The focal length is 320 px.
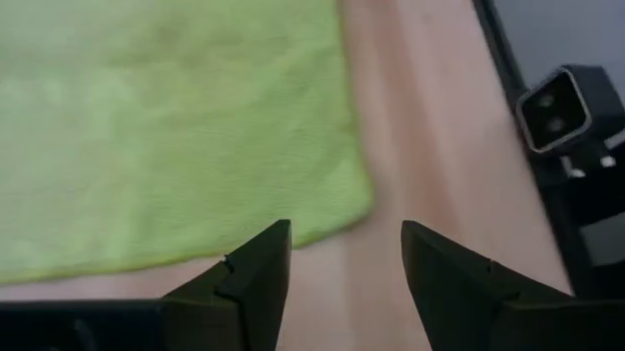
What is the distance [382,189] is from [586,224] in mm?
136

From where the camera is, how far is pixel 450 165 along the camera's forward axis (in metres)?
0.219

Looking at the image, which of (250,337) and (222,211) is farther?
(222,211)

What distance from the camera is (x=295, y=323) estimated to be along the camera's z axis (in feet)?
0.576

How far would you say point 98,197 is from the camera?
0.627 feet

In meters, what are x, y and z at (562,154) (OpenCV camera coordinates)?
(0.160, -0.014, 0.202)

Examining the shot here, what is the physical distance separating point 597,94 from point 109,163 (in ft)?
0.961

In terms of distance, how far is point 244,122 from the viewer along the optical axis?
21.7 cm

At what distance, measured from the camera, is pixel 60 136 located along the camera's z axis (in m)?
0.203

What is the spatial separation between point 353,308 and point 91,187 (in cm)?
17.0

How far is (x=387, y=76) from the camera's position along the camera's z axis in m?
0.241

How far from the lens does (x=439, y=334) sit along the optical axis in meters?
0.079

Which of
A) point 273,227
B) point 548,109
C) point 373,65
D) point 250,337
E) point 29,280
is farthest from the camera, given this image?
point 373,65

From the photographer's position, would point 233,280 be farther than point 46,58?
No

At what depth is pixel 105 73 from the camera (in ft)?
0.729

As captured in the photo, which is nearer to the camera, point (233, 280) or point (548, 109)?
point (233, 280)

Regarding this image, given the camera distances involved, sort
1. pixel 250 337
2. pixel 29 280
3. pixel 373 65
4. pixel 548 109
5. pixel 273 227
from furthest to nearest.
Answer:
pixel 373 65 > pixel 548 109 > pixel 29 280 > pixel 273 227 > pixel 250 337

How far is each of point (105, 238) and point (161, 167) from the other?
5.1cm

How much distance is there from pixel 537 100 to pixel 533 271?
11.2 centimetres

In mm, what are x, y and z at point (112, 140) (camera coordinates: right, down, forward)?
(-127, -22, 205)

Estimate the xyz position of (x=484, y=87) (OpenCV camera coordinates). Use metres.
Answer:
(0.133, -0.068, 0.246)

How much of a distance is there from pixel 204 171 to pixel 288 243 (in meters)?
0.127

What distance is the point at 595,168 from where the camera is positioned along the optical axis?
189 millimetres
